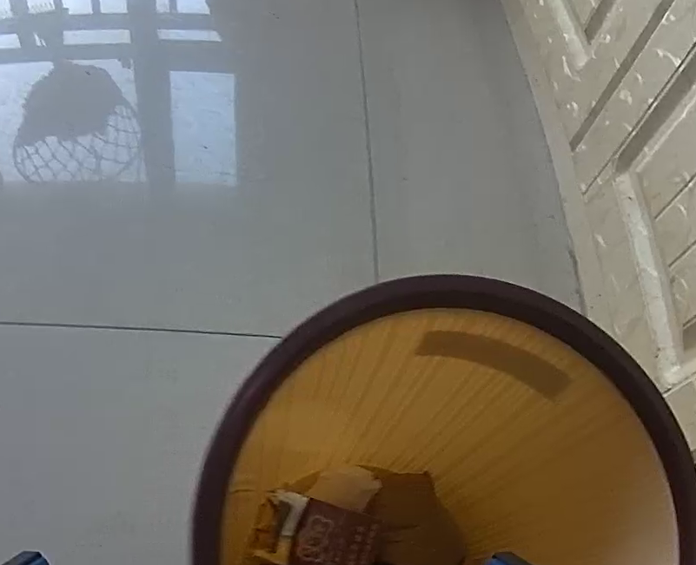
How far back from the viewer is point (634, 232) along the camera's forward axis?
1.787ft

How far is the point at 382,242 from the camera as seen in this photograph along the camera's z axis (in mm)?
646

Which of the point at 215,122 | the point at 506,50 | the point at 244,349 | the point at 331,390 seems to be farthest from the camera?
the point at 506,50

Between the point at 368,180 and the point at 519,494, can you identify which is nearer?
the point at 519,494

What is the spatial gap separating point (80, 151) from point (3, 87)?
16.4 cm

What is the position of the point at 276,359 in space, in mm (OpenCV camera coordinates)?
(-30, 33, 275)

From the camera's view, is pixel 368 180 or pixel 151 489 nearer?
pixel 151 489

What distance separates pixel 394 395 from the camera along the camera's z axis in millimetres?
400

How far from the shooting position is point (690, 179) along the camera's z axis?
46.4 cm

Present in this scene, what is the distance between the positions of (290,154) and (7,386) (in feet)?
1.219

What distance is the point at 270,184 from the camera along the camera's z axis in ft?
2.169

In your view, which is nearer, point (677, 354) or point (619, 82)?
point (677, 354)

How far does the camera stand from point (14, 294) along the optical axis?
54.8 cm

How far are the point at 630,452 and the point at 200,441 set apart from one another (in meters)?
0.340

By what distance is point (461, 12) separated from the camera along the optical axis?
0.879 m

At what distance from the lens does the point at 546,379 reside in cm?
34.9

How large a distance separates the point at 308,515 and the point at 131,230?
1.098 feet

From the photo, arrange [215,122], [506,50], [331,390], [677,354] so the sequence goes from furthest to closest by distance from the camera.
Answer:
[506,50] → [215,122] → [677,354] → [331,390]

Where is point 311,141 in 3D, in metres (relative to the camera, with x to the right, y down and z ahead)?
(-0.037, -0.155, 0.700)

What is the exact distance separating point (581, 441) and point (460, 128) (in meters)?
0.485

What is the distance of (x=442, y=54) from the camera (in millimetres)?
818

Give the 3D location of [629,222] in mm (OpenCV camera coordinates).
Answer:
(257, -63, 553)

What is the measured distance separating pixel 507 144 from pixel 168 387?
48.2 centimetres
